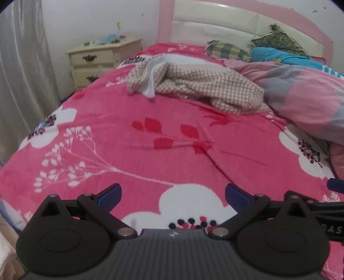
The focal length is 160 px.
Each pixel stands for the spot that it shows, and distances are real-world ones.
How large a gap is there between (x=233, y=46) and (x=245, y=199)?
1087 millimetres

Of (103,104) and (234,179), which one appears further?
(103,104)

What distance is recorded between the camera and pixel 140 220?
22.1cm

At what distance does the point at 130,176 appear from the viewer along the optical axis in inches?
10.88

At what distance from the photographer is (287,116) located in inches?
16.66

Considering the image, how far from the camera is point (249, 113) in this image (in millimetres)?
441

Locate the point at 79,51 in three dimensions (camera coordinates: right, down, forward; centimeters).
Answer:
(-76.3, -74.8, 95.2)

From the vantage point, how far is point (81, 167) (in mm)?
276

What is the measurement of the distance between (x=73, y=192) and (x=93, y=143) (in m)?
0.126

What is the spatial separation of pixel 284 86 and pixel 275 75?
6.4 cm

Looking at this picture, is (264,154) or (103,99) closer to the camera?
(264,154)

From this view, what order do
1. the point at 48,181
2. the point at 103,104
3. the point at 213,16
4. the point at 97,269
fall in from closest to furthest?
the point at 97,269 → the point at 48,181 → the point at 103,104 → the point at 213,16

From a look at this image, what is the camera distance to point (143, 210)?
233 mm

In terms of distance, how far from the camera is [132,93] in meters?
0.472

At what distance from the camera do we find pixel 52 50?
2.998 feet

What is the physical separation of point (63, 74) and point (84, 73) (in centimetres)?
30.4

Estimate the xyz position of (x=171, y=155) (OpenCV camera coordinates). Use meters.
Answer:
(-0.008, 0.022, 0.316)
